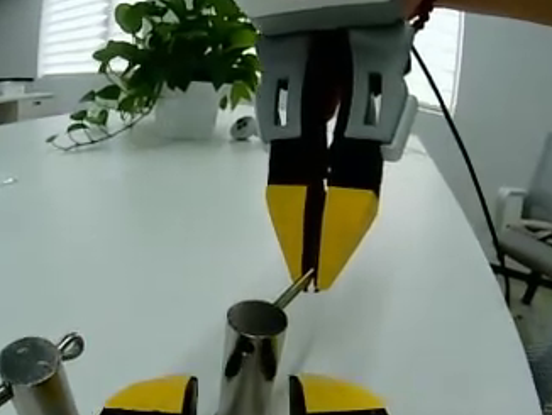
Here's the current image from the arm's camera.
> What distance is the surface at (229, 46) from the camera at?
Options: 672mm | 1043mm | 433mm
672mm
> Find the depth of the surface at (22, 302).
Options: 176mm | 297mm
176mm
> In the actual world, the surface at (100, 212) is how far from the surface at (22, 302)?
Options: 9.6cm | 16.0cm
16.0cm
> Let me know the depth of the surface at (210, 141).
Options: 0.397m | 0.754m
0.754m
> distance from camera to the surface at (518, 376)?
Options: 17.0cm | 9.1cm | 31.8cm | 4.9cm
17.0cm
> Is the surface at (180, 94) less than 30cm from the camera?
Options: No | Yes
No
